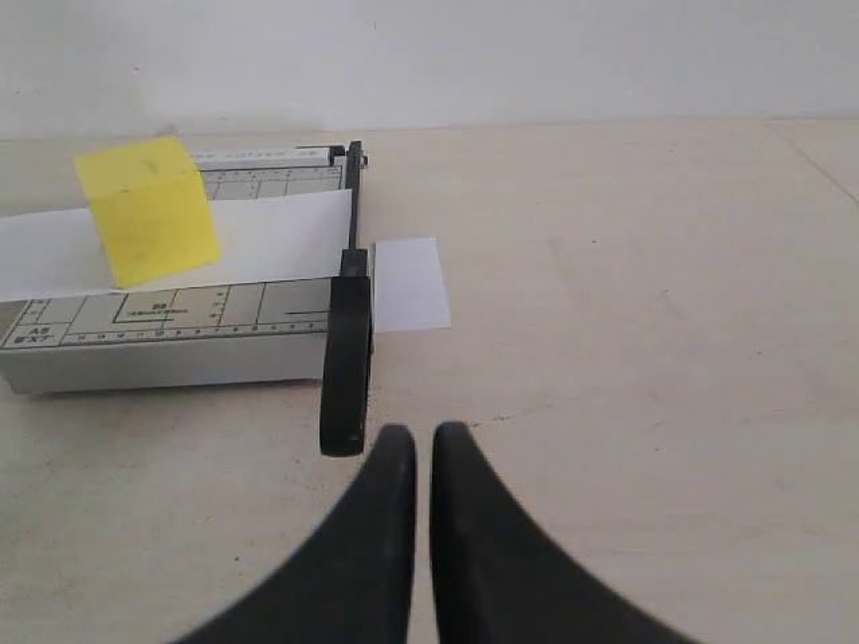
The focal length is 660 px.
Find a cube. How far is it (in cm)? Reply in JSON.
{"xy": [145, 209], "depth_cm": 36.5}
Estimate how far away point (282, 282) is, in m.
0.39
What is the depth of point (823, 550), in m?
0.29
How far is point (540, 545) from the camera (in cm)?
7.8
